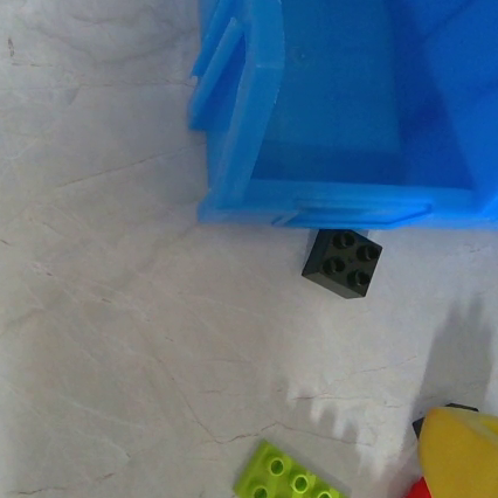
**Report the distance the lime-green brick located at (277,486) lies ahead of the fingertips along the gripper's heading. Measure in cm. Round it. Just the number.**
9

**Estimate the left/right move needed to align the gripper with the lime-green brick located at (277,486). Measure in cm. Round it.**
right 5

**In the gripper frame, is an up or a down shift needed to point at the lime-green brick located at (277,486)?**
down

